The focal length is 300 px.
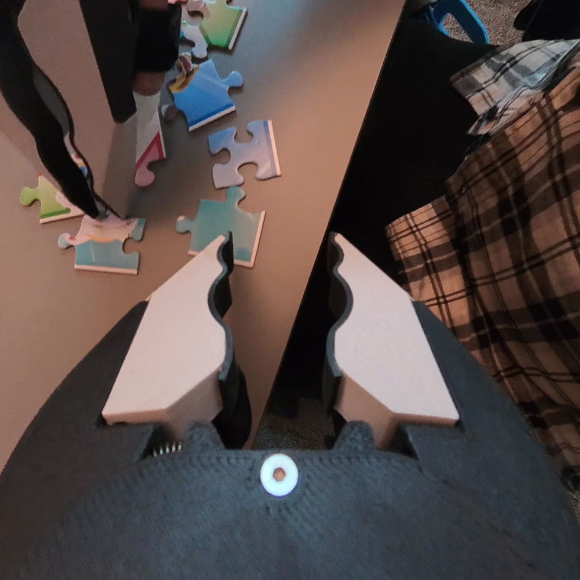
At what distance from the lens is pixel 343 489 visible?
0.165ft

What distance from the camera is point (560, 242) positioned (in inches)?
6.90

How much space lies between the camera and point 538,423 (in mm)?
256

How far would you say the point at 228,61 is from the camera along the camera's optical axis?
0.575 ft

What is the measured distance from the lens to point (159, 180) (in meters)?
0.172

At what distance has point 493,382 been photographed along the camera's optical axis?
0.234 ft

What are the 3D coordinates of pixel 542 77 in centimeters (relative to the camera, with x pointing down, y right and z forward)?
(-17.8, 20.8, 24.0)

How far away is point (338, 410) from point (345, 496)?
0.030 m

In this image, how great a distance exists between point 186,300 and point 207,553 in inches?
2.43

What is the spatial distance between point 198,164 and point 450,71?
0.951ft

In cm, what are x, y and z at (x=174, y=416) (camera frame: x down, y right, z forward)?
(2.6, -2.5, 6.4)

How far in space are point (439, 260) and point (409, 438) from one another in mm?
246

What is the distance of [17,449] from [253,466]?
0.046 metres

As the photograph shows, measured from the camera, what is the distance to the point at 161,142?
0.173 metres

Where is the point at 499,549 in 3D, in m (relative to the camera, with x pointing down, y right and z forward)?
(0.036, 0.029, 0.046)

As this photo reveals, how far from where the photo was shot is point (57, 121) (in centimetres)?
13.2

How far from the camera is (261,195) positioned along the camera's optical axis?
0.554ft
